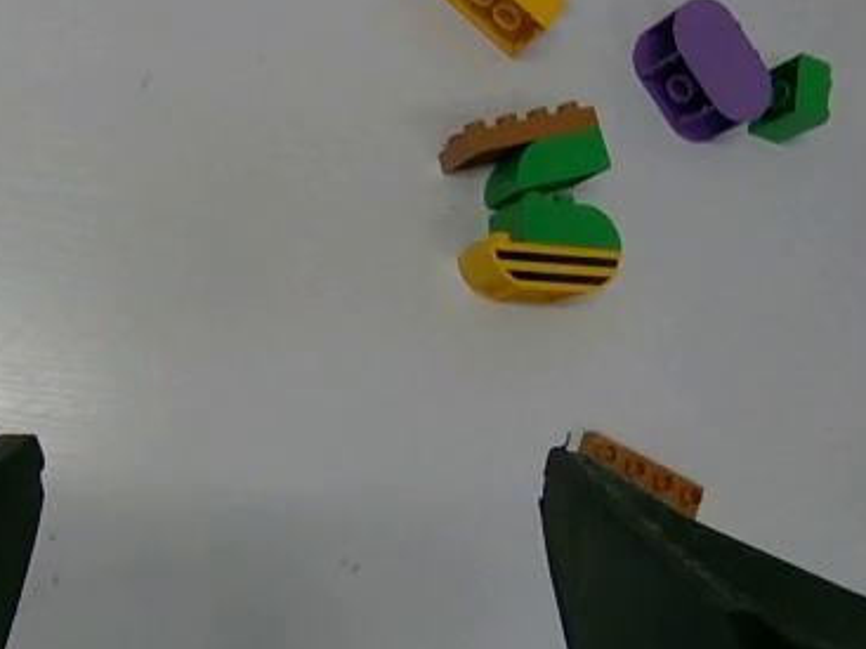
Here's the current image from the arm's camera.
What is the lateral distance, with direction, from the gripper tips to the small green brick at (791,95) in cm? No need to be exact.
About 23 centimeters to the right.
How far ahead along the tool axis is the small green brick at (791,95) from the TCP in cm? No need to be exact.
About 30 centimeters along the axis.
